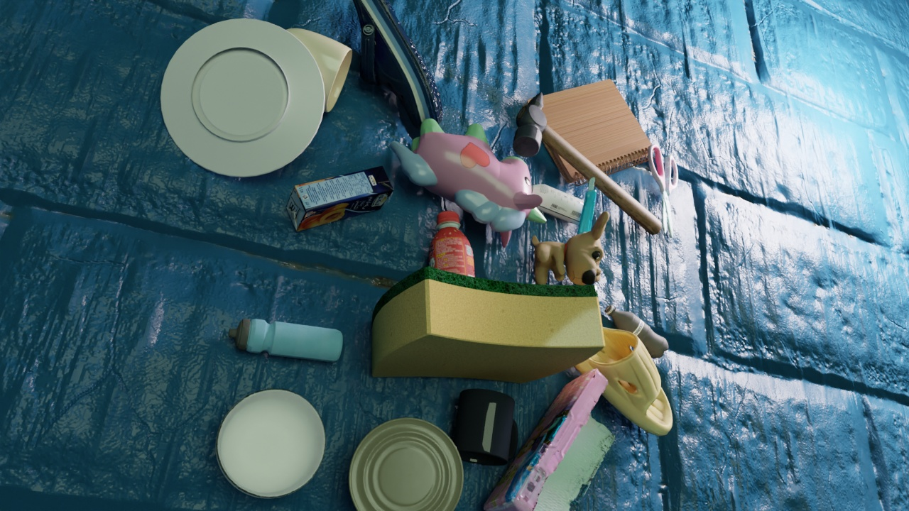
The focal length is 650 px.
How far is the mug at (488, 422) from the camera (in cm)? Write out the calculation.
Edge pixels: (484, 389), (484, 465)
Real span across the line of sight ≈ 9.6 cm
Span in pixels = 465 - 389 = 76 px
Distance from the camera = focal length × real span / span in pixels = 650 × 9.6 / 76 = 82.1 cm
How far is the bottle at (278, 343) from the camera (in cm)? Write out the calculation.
Edge pixels: (228, 333), (342, 346)
Real span across the line of sight ≈ 13.7 cm
Span in pixels = √((342 - 228)² + (346 - 333)²) = 115 px
Distance from the camera = focal length × real span / span in pixels = 650 × 13.7 / 115 = 77.4 cm
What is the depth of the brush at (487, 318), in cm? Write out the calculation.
Edge pixels: (372, 321), (603, 330)
Real span across the line of sight ≈ 28.1 cm
Span in pixels = √((603 - 372)² + (330 - 321)²) = 231 px
Distance from the camera = focal length × real span / span in pixels = 650 × 28.1 / 231 = 79.1 cm
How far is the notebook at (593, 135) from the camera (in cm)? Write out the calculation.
Edge pixels: (547, 150), (638, 121)
Real span across the line of sight ≈ 16.6 cm
Span in pixels = √((638 - 547)² + (150 - 121)²) = 96 px
Distance from the camera = focal length × real span / span in pixels = 650 × 16.6 / 96 = 112.4 cm
